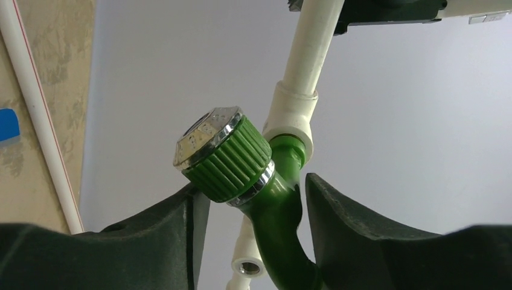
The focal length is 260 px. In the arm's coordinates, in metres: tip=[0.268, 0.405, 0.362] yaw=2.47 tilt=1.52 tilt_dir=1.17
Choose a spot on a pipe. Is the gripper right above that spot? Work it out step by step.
Pipe: pixel (16, 40)
Where the gripper would land: (258, 176)
Gap right in the picture ≈ -0.049 m
Gap up in the picture ≈ -0.261 m (measured in the arm's xy plane; from this camera angle, the point appears above the landing spot)
Picture right, in the arm's axes = (cos(yaw), sin(yaw)) = (cos(2.47), sin(2.47)) = (-0.783, 0.622)
Picture up, in the arm's axes = (-sin(yaw), cos(yaw)) = (-0.622, -0.783)
Move = gap right · picture right + gap up · picture up = -0.049 · (-0.783, 0.622) + (-0.261) · (-0.622, -0.783) = (0.201, 0.174) m
Goal = tip + move = (0.268, 0.405) + (0.201, 0.174) = (0.469, 0.579) m
Length of the move = √(0.201² + 0.174²) = 0.266 m
Lined up (within 0.02 m)? 0.266 ≥ 0.02, so no
